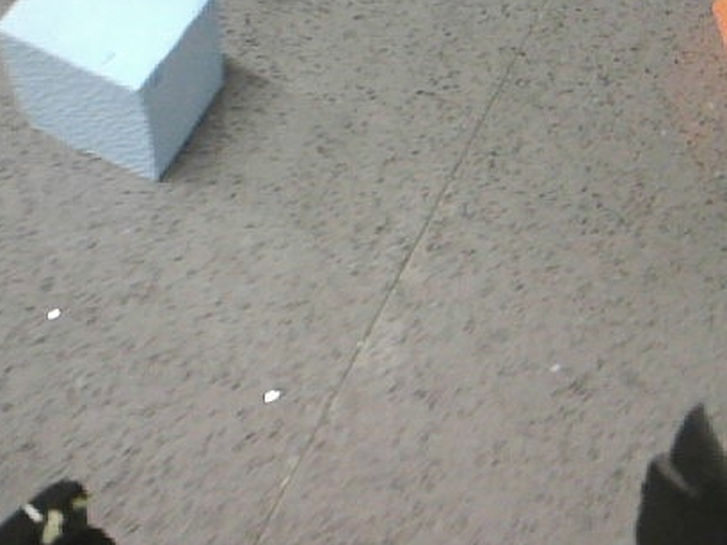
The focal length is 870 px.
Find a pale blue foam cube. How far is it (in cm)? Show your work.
Pixel: (111, 39)
Edge pixels: (17, 0), (212, 98)
Size in the image = √((212 - 17)² + (98 - 0)²) = 218 px
True size ≈ 8.5 cm
Depth = focal length · true size / size in the image = 870 · 8.5 / 218 = 33.9 cm
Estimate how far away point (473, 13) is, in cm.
43.0
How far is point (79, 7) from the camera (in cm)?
32.2
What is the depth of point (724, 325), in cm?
36.7
